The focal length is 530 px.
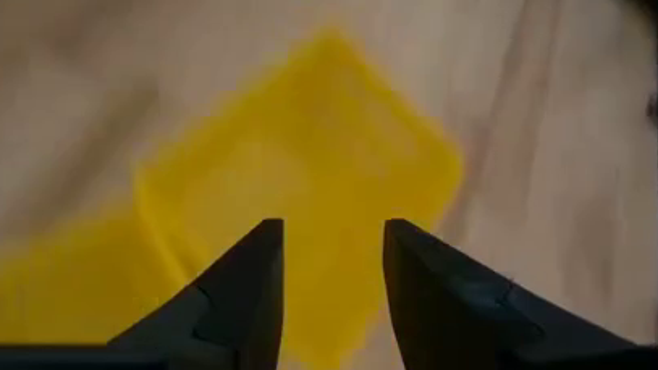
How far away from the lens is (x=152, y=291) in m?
0.24

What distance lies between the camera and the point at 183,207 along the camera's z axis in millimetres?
267

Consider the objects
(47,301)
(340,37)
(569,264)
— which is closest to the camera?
(47,301)

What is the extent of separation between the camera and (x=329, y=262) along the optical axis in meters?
0.30

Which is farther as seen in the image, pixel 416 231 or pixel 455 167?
pixel 455 167

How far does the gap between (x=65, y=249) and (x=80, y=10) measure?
0.451ft

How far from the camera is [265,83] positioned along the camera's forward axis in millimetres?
251

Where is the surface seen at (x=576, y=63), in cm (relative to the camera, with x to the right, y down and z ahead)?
(25.9, -12.8, 56.1)

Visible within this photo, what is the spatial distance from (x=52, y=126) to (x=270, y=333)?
0.688ft

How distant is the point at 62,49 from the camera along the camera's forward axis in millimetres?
263

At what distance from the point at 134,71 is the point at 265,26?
0.340ft

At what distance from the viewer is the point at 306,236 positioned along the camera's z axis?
0.982ft

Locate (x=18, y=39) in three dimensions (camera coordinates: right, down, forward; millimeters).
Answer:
(-159, -74, 252)

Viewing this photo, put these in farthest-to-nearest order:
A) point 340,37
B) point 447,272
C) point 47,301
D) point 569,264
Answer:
point 569,264, point 340,37, point 47,301, point 447,272

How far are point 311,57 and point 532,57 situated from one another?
1.048 feet

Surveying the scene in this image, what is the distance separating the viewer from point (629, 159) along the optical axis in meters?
0.54

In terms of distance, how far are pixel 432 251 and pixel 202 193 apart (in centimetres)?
20.5

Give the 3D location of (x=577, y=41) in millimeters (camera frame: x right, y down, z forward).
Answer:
(272, -158, 584)

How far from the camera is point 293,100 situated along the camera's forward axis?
306 millimetres

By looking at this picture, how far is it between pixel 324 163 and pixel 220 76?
0.08 m

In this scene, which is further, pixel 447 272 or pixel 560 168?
pixel 560 168

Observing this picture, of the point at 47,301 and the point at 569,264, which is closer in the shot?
the point at 47,301

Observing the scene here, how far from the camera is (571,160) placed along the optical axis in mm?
482
